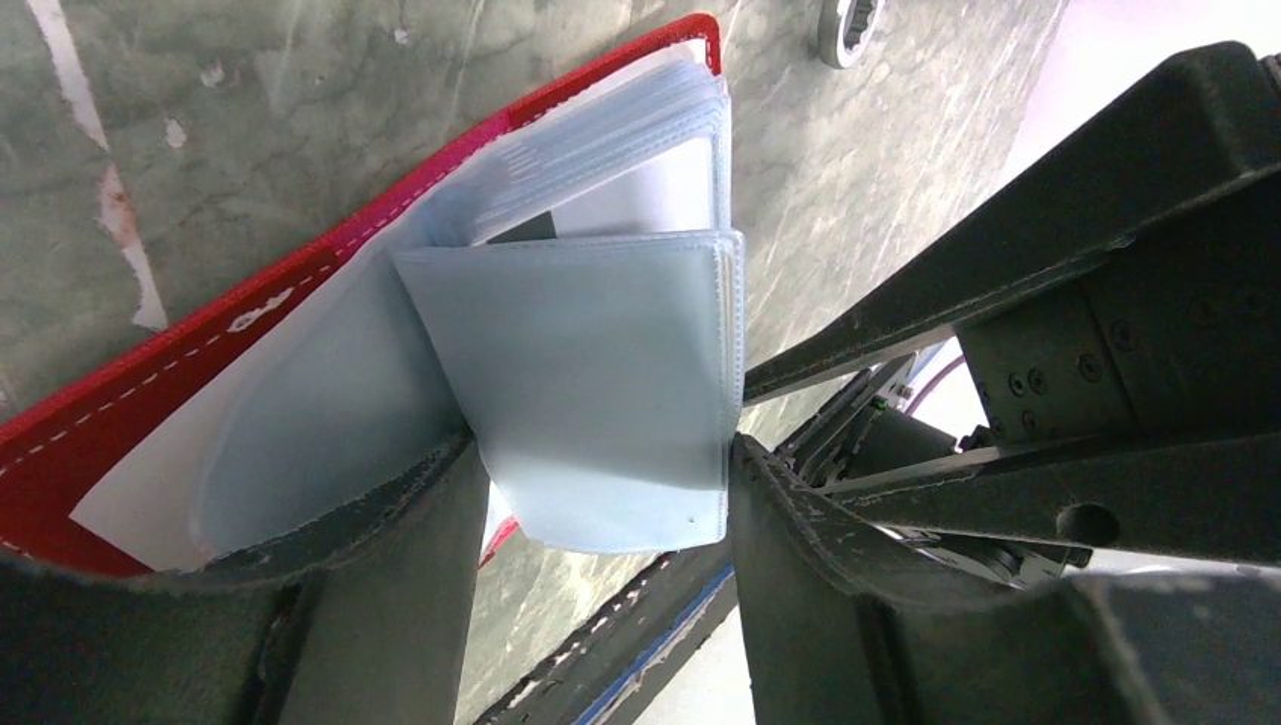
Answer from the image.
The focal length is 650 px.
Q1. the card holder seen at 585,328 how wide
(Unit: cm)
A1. roughly 5.5 cm

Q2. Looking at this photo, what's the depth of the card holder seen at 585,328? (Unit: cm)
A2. roughly 11.2 cm

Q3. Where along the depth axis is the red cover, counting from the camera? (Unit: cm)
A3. roughly 8.7 cm

